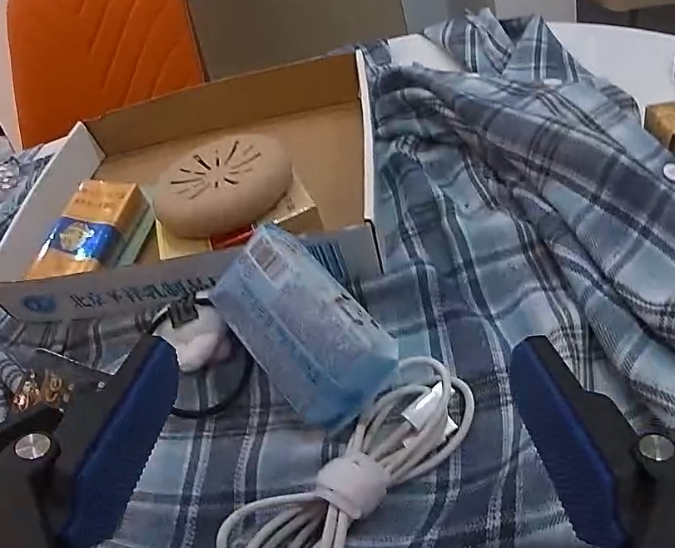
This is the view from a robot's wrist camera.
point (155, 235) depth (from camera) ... 31.0 cm
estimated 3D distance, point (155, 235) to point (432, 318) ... 18.7 cm
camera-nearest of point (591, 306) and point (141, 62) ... point (591, 306)
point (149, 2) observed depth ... 55.5 cm
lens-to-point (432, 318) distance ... 21.7 cm
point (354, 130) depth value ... 33.6 cm
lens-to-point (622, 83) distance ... 31.4 cm
